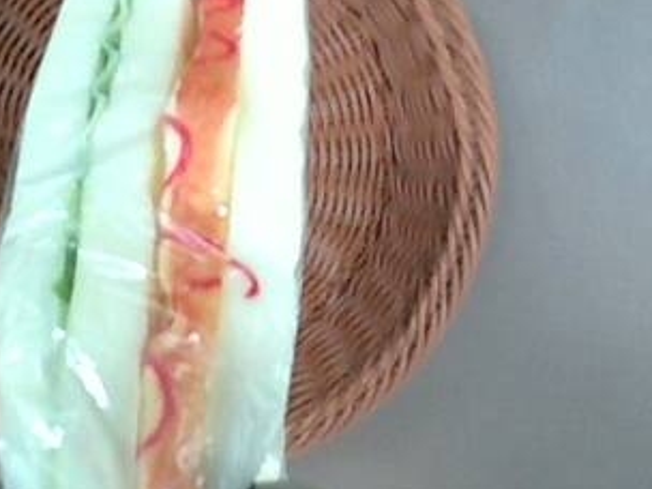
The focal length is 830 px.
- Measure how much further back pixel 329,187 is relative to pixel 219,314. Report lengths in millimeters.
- About 244 millimetres
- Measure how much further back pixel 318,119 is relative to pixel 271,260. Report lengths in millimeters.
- About 230 millimetres
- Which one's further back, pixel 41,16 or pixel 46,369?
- Pixel 41,16
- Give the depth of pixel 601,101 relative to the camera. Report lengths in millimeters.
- About 395 millimetres
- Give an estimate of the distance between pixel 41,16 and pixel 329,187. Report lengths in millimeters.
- About 154 millimetres
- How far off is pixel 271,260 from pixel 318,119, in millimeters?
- About 237 millimetres
